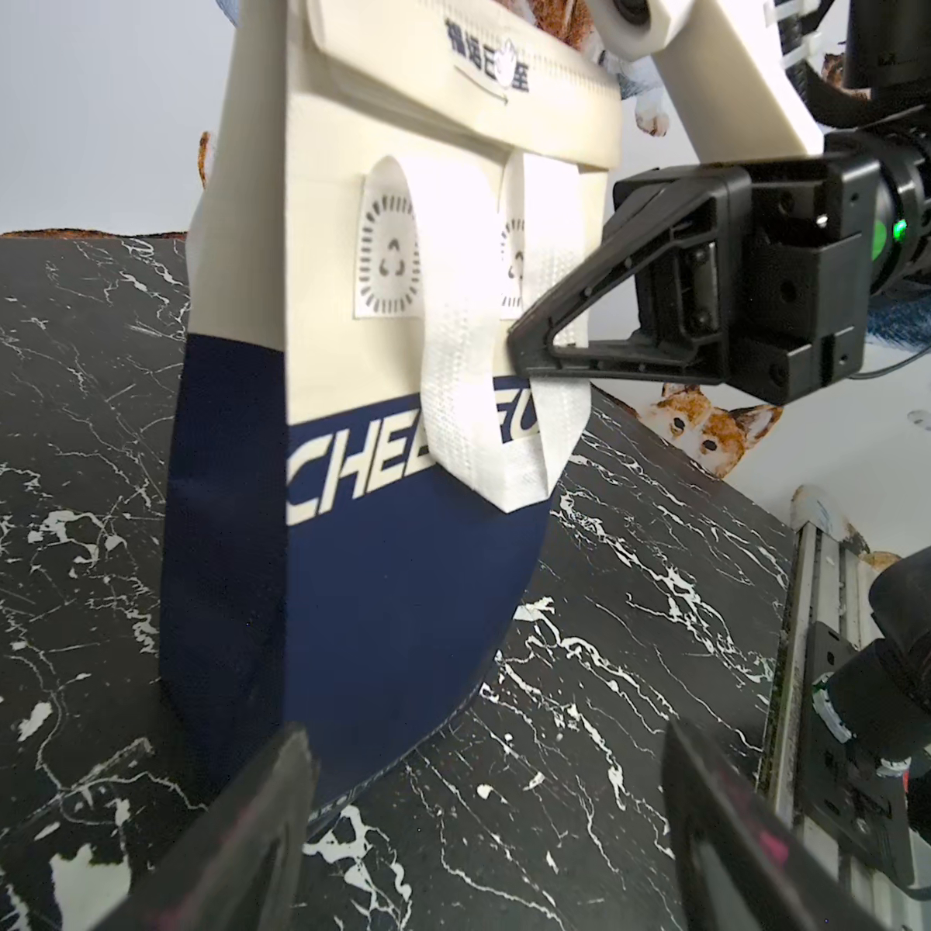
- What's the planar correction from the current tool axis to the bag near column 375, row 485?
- Left: 3.3 centimetres; up: 1.5 centimetres
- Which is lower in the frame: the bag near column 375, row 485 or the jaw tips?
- The jaw tips
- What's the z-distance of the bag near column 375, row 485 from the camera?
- 14.7 centimetres
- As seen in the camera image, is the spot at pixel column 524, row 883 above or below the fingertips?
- Below
